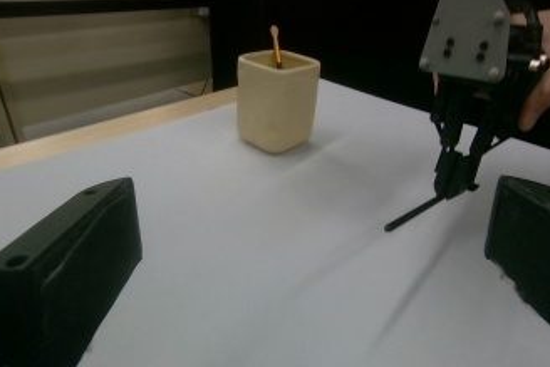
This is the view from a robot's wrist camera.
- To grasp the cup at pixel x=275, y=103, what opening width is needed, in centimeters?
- Around 9.8 cm across.
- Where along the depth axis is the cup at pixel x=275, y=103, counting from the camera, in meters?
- Estimated at 0.421 m.
